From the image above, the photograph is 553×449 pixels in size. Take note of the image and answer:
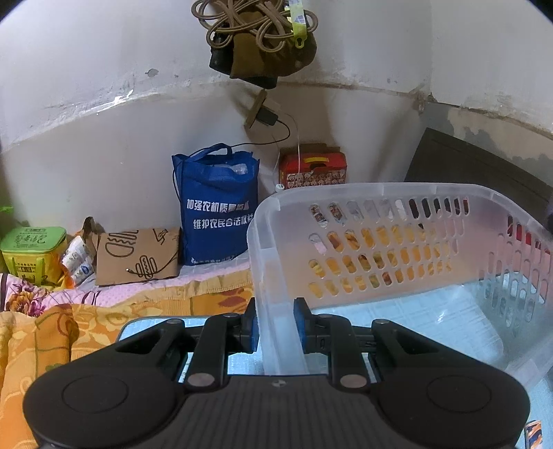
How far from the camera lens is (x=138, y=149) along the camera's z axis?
697 mm

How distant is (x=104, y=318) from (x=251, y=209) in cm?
54.9

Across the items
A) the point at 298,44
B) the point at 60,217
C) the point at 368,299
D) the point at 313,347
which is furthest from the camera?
the point at 60,217

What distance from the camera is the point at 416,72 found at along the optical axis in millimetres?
865

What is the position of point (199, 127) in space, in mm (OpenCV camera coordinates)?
(-251, -383, 740)

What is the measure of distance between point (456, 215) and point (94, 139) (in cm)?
91.7

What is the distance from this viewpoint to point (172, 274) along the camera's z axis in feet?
2.551

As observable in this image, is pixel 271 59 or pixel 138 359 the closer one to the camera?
pixel 138 359

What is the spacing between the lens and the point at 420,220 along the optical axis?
22.3 cm

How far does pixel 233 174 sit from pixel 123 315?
502 millimetres

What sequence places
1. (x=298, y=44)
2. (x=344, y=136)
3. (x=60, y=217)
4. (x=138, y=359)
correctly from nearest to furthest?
(x=138, y=359)
(x=298, y=44)
(x=60, y=217)
(x=344, y=136)

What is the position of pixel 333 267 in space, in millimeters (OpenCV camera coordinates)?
(52, 19, 236)

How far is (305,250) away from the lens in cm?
21.9

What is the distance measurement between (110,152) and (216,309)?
0.602 meters

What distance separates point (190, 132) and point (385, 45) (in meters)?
0.868

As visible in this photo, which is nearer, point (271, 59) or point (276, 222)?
point (276, 222)

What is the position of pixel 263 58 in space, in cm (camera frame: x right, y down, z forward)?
(-3.4, -44.9, 49.5)

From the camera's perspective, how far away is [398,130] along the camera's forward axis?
1008 millimetres

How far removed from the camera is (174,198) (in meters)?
0.836

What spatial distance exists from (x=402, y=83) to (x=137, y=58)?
1051mm

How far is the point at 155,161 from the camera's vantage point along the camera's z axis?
0.741 meters

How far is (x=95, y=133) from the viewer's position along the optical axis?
0.606m

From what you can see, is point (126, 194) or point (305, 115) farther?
point (305, 115)
